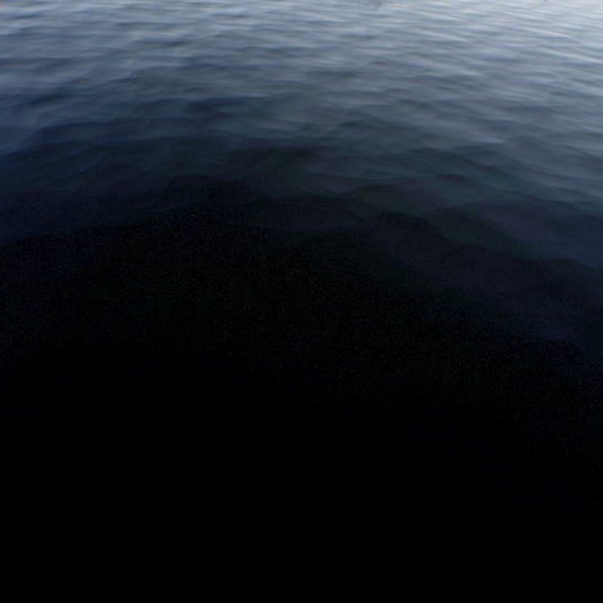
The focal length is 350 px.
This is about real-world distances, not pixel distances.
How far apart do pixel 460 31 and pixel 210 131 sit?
6088cm

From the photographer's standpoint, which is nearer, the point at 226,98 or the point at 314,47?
the point at 226,98

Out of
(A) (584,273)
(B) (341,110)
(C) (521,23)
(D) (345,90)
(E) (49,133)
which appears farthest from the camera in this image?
(C) (521,23)

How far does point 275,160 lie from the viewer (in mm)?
22369

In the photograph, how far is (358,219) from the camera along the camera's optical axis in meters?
18.9

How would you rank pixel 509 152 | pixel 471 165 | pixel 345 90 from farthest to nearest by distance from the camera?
pixel 345 90 → pixel 509 152 → pixel 471 165

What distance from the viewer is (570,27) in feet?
245

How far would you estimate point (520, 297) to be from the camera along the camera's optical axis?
16.3 m

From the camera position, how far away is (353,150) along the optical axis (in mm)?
24531

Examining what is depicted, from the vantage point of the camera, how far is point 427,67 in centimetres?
4177

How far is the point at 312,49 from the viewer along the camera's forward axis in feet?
139

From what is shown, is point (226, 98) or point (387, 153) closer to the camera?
point (387, 153)

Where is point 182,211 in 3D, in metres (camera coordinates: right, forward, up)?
(-6.18, 17.67, 4.74)

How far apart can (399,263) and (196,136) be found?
16.8m

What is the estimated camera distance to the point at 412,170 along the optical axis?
921 inches

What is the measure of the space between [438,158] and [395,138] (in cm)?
383

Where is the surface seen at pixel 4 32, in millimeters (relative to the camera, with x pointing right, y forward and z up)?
(-31917, 34982, 29058)

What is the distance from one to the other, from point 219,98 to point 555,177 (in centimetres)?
2621

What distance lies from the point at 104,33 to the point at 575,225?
5035 cm

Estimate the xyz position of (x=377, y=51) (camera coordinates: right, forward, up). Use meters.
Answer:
(9.75, 44.60, 32.50)

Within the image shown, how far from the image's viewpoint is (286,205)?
1901cm

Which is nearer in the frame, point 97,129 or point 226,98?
point 97,129

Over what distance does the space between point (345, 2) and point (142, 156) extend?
2964 inches
